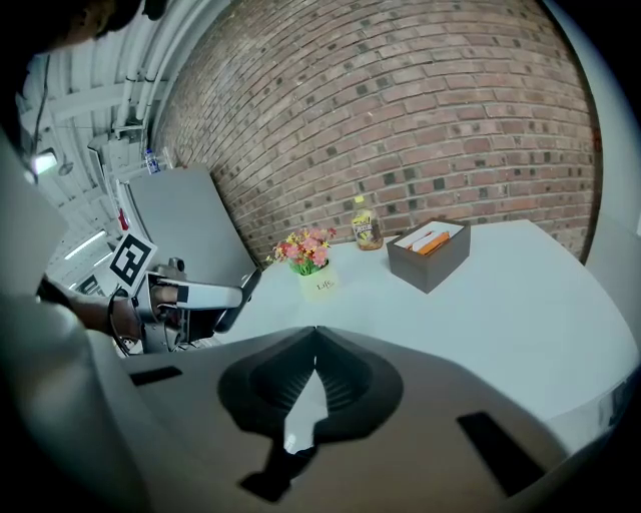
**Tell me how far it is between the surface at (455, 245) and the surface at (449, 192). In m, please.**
Approximately 0.31 metres.

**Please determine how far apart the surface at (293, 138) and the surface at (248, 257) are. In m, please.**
Approximately 0.80 metres.

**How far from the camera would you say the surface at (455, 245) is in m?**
Approximately 0.28 metres.

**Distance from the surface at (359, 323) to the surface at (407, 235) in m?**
Approximately 0.26 metres.

